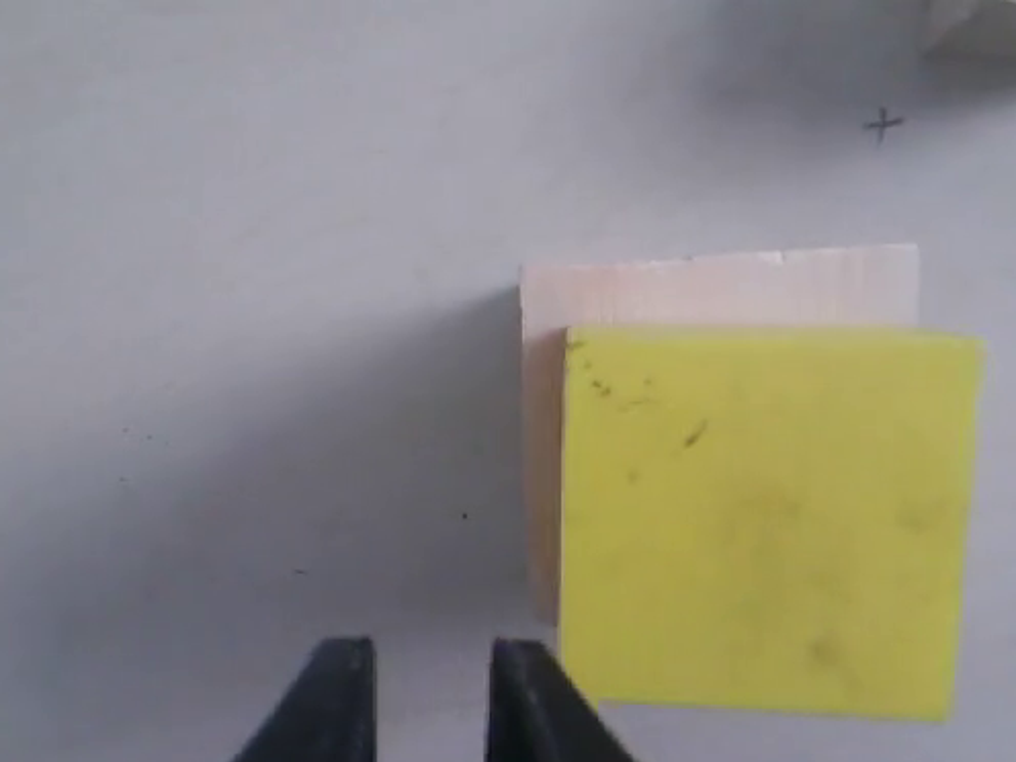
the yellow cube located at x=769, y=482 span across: 0.062 m
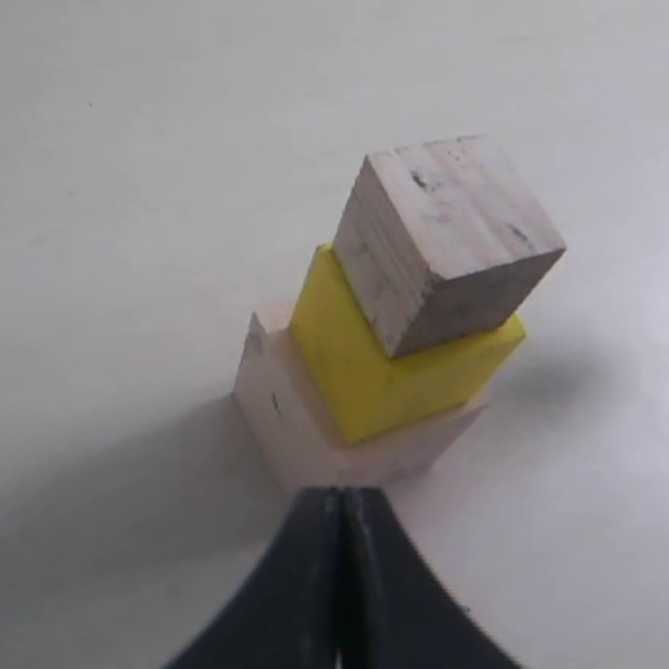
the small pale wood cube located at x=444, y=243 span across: 0.066 m
